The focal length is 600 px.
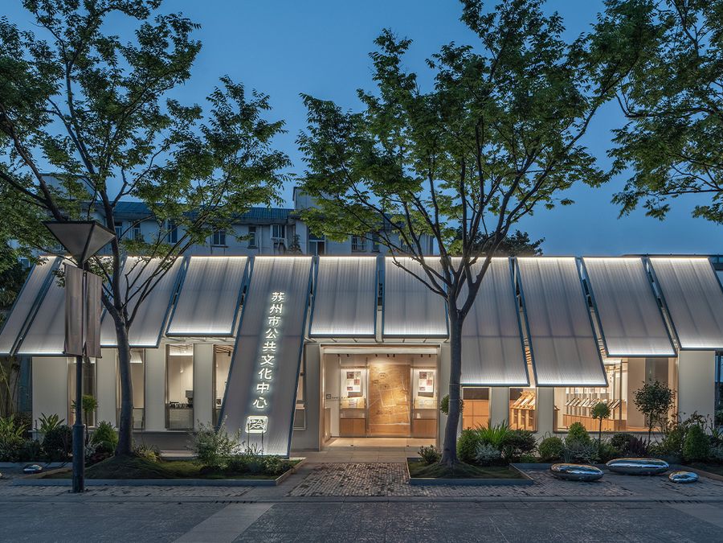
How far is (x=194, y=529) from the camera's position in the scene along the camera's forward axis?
9.47m

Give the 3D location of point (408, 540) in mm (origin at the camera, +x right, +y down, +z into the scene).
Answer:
(676, 3826, 8602)

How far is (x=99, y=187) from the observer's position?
14.0m

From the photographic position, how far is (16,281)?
2330 cm

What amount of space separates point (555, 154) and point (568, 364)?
610 cm

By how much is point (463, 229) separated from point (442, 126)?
8.59 ft

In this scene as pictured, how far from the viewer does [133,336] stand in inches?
708

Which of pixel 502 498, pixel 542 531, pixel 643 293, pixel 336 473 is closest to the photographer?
pixel 542 531

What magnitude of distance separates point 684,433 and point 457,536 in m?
9.37

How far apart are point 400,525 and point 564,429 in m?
9.72

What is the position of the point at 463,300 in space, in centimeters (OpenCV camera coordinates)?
(322, 91, 1894)

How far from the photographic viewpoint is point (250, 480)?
1309 centimetres

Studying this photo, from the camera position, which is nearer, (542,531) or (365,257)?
(542,531)

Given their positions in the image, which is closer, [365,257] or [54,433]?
[54,433]

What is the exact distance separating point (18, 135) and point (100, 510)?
8690mm

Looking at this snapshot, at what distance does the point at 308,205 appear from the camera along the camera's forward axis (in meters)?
43.0

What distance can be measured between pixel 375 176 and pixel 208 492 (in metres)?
7.49

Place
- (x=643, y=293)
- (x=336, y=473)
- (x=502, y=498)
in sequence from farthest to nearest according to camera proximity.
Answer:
(x=643, y=293) > (x=336, y=473) > (x=502, y=498)

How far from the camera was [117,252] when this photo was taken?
14538 millimetres

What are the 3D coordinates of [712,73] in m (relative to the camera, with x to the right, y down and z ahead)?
(7.69, -4.32, 12.86)

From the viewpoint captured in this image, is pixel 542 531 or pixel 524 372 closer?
pixel 542 531

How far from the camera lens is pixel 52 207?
13.9 metres

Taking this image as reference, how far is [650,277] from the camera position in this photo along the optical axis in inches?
725
